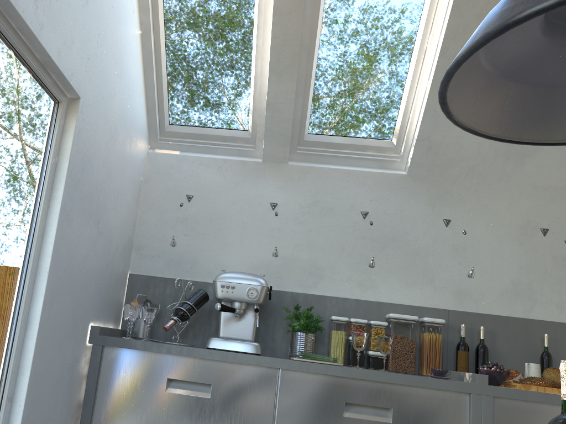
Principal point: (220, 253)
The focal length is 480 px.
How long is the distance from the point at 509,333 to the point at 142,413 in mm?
2275

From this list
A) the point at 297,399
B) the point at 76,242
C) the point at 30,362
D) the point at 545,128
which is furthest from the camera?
the point at 297,399

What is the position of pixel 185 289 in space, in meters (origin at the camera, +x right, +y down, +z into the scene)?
(-0.23, 0.22, 2.97)

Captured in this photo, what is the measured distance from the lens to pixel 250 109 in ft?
10.9

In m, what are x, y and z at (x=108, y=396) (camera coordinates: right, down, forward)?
(-0.63, 0.77, 2.59)

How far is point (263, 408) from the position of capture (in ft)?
8.25

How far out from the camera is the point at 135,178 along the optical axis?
3.23m

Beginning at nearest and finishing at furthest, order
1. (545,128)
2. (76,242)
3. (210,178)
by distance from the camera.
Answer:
(545,128) < (76,242) < (210,178)

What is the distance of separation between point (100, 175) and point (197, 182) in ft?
2.98

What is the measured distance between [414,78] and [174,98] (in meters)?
1.57

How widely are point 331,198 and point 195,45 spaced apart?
4.39 ft

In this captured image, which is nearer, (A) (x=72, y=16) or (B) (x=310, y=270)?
(A) (x=72, y=16)

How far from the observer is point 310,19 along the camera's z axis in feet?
9.41

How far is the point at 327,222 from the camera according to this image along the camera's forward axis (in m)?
3.23

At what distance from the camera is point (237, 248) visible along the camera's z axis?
3250 millimetres

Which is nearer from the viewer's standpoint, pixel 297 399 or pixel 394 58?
pixel 297 399

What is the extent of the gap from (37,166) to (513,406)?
2.53 m

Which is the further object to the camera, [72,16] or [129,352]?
[129,352]

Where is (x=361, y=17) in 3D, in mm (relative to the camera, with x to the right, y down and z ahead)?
(843, -1417, 2902)

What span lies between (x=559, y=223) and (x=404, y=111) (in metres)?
1.22

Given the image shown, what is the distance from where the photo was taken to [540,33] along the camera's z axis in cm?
77

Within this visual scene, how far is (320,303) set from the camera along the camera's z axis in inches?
123

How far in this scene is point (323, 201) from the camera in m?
3.27
